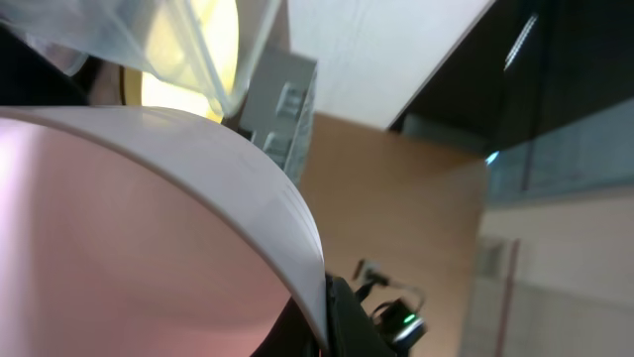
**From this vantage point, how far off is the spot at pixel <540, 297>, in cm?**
219.3

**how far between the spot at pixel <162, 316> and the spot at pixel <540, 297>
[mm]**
2706

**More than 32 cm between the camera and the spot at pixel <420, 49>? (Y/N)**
Y

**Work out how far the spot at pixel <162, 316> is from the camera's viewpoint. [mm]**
138

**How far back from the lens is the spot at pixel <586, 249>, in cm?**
190.8

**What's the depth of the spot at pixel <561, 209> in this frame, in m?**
2.092

